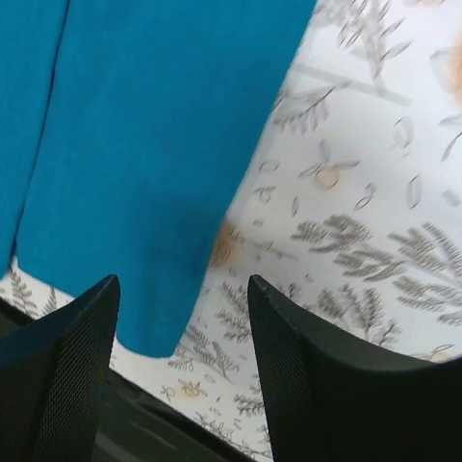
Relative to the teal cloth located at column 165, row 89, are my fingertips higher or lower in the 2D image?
Lower
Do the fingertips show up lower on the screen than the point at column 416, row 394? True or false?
False
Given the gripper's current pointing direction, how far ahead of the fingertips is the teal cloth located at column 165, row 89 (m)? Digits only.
0.084
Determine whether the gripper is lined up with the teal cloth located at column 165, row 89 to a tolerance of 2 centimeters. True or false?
False
